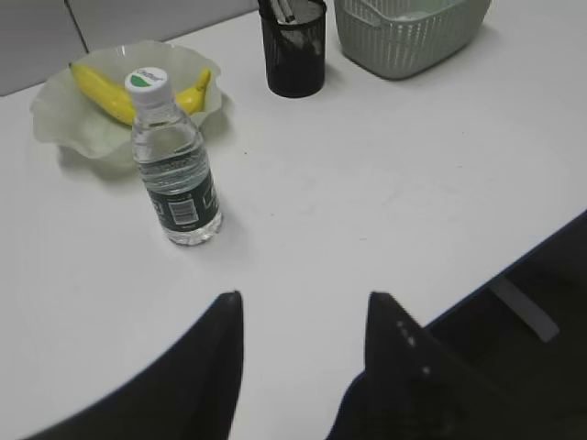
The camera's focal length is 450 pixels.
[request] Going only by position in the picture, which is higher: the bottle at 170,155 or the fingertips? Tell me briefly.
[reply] In the picture, the bottle at 170,155 appears higher than the fingertips.
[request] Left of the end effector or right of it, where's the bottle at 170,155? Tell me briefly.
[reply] The bottle at 170,155 lies to the gripper's left.
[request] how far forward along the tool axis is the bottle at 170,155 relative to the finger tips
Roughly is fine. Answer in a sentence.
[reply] The remaining forward travel before the fingers are even with the bottle at 170,155 is 24 cm.
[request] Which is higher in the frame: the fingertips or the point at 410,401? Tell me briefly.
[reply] The fingertips are higher in the frame.
